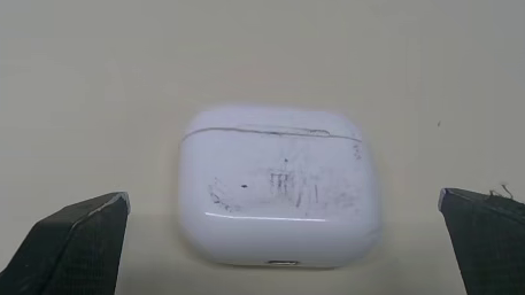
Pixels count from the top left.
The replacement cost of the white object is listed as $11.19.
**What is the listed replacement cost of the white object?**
$11.19

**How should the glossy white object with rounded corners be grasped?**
It should be held gently by its opposite sides, as its smooth surface may slip.

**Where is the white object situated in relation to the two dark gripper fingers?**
The white object is between the two dark gripper fingers.

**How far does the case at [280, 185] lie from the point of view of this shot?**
Approximately 10.4 cm

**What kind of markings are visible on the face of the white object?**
Dark scuffs and smudges

